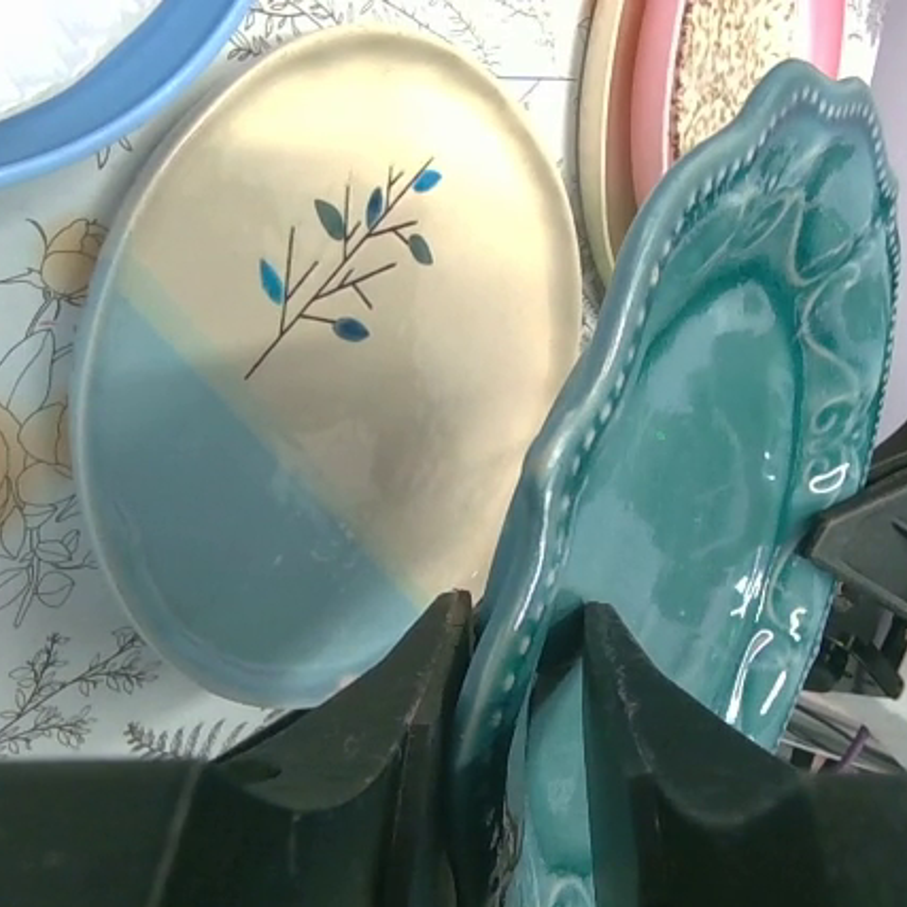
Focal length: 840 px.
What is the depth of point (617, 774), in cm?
8.7
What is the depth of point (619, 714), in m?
0.092
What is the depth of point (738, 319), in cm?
18.6
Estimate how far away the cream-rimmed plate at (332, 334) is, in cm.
23.6
